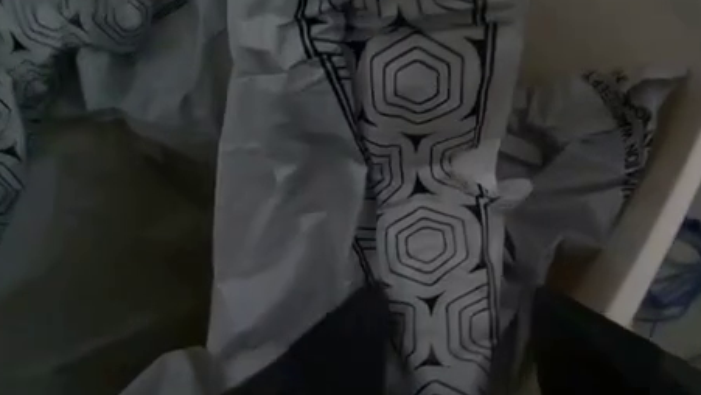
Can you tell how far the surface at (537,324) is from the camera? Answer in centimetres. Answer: 8.9 cm
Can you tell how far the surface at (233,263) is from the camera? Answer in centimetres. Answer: 11.1 cm
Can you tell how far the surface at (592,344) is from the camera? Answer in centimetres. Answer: 7.0 cm
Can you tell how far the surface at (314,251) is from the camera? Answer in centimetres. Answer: 10.6 cm
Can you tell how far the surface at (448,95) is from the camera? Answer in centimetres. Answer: 10.1 cm
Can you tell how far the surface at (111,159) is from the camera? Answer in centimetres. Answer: 17.7 cm
